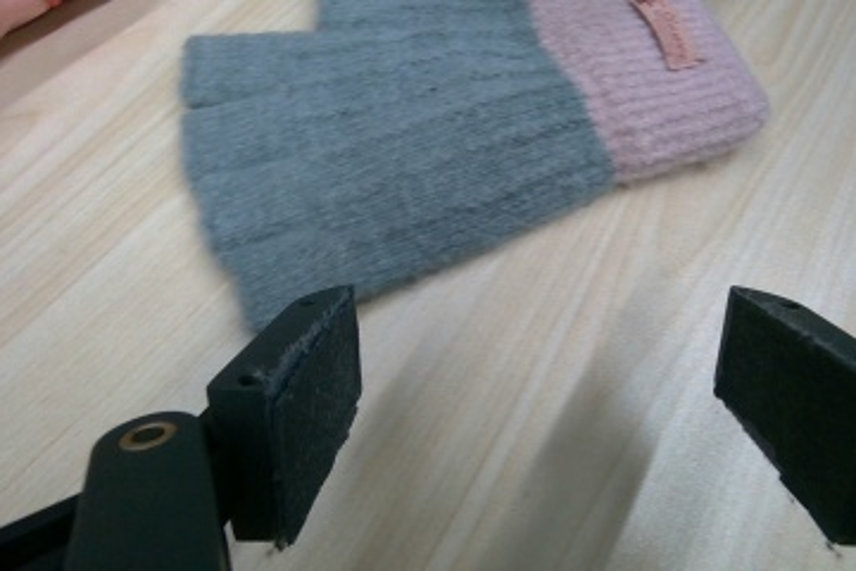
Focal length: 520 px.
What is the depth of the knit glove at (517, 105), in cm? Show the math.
Physical size ~ 16.2 cm
Endpoints: (196, 190), (732, 50)
Size in the image = sqrt((732 - 196)**2 + (190 - 50)**2) = 554 px
Distance from the camera = focal length * physical size / size in the image = 520 * 16.2 / 554 = 15.2 cm
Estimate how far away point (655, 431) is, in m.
0.121
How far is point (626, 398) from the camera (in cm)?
12.4
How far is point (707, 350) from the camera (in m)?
0.131
